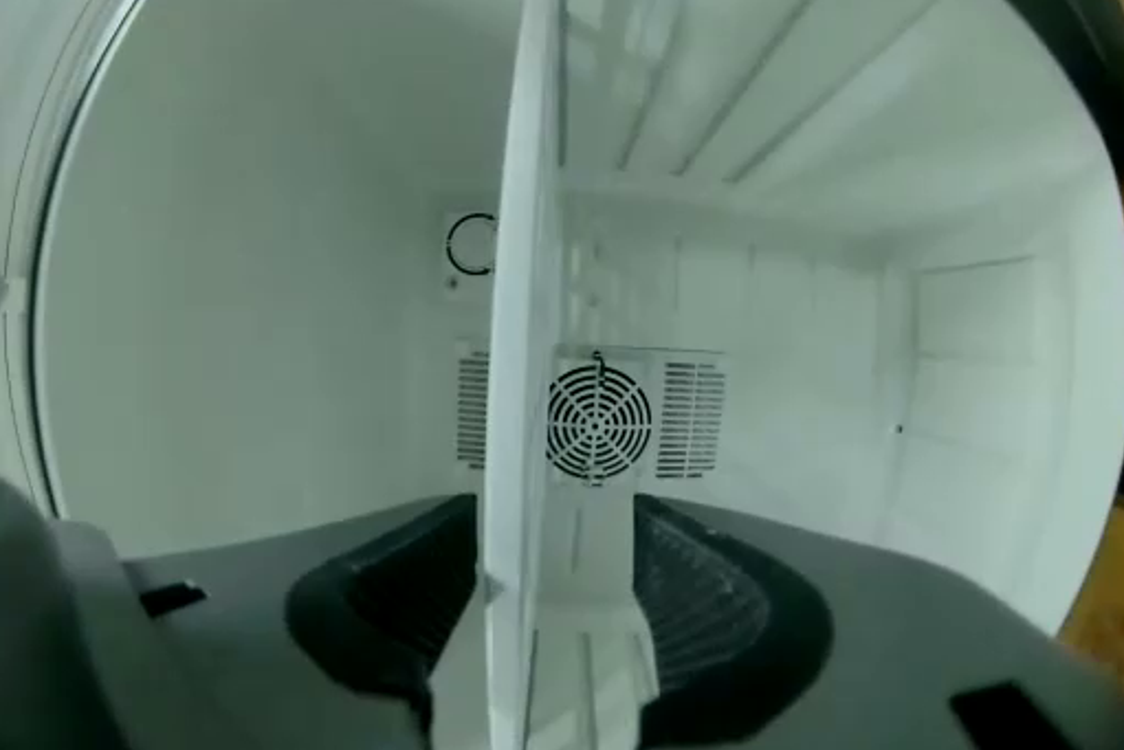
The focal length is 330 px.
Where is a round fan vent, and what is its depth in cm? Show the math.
Position in the image: (599, 423)
Edge pixels: (560, 469), (628, 374)
Apparent span = √((628 - 560)² + (469 - 374)²) = 117 px
Real span ≈ 8.6 cm
Depth = focal length × real span / apparent span = 330 × 8.6 / 117 = 24.3 cm
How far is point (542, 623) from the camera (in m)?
0.224
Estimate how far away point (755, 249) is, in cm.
22.9
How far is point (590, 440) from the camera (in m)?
0.236
